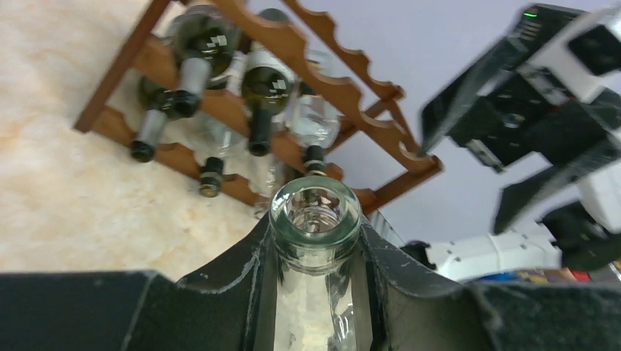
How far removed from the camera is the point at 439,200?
2.757 feet

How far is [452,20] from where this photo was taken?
2.223 feet

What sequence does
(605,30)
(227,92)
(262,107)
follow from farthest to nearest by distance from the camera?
(262,107), (227,92), (605,30)

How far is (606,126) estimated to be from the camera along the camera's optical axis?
263 millimetres

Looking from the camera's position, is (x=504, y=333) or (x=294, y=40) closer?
(x=504, y=333)

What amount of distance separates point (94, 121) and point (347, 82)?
299 mm

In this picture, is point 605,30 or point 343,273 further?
point 605,30

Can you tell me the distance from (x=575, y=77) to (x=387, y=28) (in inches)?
20.56

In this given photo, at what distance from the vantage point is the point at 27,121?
335 mm

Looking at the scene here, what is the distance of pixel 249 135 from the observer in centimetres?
38.1

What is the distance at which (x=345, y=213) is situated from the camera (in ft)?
0.378

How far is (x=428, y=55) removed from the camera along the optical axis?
2.347 ft

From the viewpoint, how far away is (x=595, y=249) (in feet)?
1.491

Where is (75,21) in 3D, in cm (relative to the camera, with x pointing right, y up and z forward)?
(-35.3, 22.6, 45.8)

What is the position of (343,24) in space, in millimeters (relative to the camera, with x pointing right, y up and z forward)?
(64, 356, 741)

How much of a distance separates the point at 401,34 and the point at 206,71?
52.4 centimetres

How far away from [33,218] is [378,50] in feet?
2.276

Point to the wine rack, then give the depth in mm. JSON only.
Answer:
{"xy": [288, 45], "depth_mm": 329}
